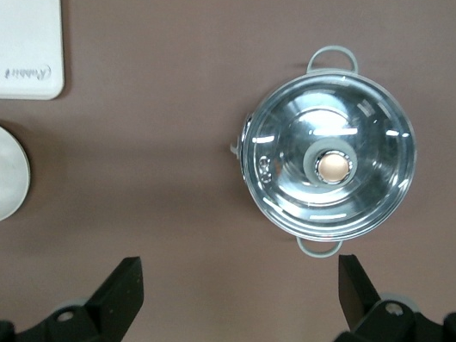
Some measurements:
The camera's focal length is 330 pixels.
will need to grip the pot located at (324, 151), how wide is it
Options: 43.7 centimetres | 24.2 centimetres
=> 24.2 centimetres
